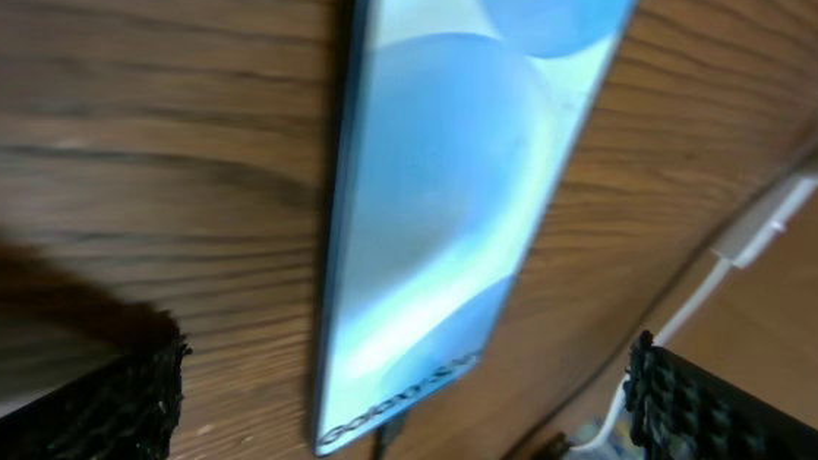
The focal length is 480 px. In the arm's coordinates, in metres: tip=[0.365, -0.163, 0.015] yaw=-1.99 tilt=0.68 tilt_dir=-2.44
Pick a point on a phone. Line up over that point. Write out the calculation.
Phone: at (490, 13)
Going straight down, the gripper lands at: (343, 288)
Offset right in the picture ≈ 0.035 m
Offset up in the picture ≈ 0.056 m
Picture right, in the arm's axes = (cos(yaw), sin(yaw)) = (cos(-1.99), sin(-1.99)) = (-0.407, -0.913)
Picture up, in the arm's axes = (-sin(yaw), cos(yaw)) = (0.913, -0.407)
Move = offset right * picture right + offset up * picture up = 0.035 * (-0.407, -0.913) + 0.056 * (0.913, -0.407) = (0.037, -0.055) m
Target = tip + move = (0.365, -0.163) + (0.037, -0.055) = (0.402, -0.218) m
Length of the move = sqrt(0.037^2 + (-0.055)^2) = 0.066 m
Lined up already (within 0.02 m)? 0.066 >= 0.02, so no
